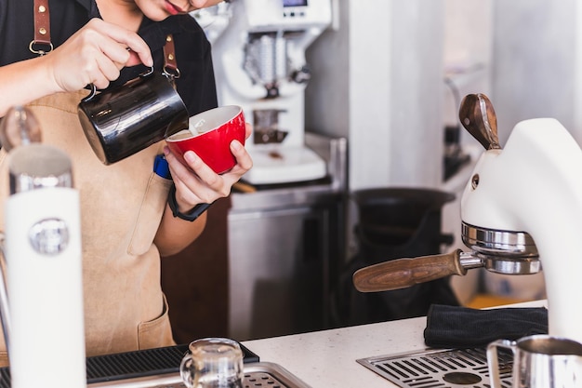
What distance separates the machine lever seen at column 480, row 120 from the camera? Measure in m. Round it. ~1.66 m
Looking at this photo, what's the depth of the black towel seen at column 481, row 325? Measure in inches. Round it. ~72 in
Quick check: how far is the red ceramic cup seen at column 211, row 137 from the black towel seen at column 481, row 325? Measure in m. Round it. ~0.44 m
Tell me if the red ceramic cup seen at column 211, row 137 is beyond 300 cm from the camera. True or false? false
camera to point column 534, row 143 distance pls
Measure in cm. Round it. ~155 cm
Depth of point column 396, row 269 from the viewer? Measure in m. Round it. ~1.64 m
